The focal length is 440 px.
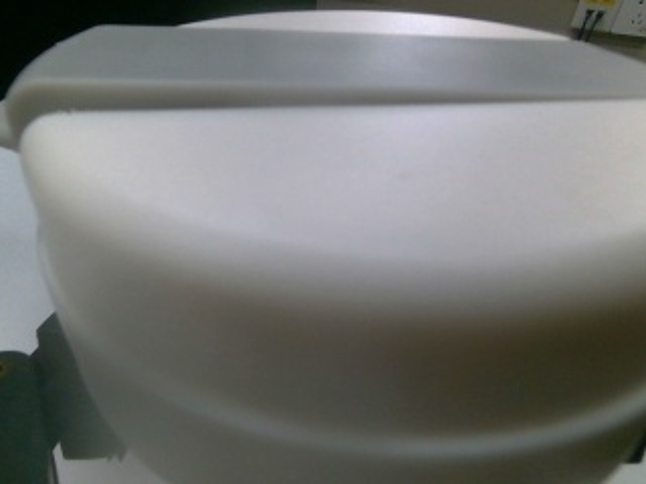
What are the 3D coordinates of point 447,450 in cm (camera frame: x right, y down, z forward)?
(1.6, 2.7, 5.8)

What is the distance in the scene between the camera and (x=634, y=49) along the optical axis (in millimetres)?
1081

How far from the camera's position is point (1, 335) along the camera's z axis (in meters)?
0.15

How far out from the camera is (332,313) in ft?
0.16

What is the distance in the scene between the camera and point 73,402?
0.226 ft

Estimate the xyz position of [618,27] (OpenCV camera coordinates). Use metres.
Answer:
(0.674, -0.493, 1.055)

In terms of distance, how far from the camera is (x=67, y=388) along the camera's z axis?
70mm

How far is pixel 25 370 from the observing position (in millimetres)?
60

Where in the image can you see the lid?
(368,232)

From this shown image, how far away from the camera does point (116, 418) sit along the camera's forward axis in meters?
0.07

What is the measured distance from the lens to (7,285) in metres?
0.17
